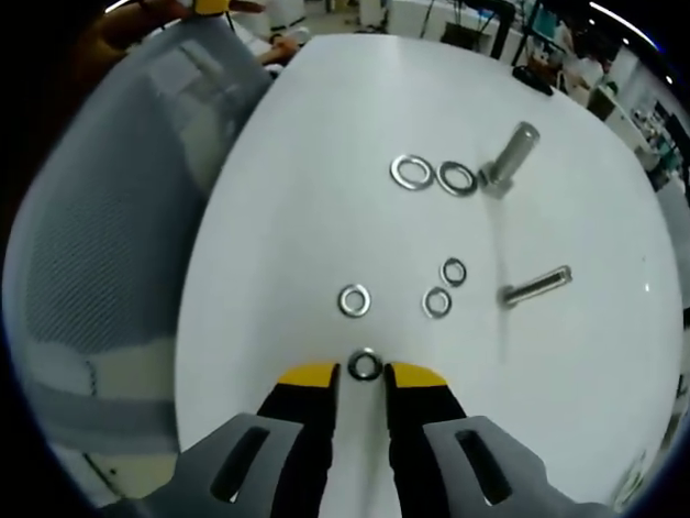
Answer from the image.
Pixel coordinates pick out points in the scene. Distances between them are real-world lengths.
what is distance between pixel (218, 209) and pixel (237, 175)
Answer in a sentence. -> They're about 0.035 m apart.
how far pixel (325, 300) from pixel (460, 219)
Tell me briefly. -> About 0.109 m apart.
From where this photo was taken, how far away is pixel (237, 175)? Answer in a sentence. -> It's 0.177 m away.
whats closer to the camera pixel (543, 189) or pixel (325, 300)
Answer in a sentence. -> I'd say pixel (325, 300).
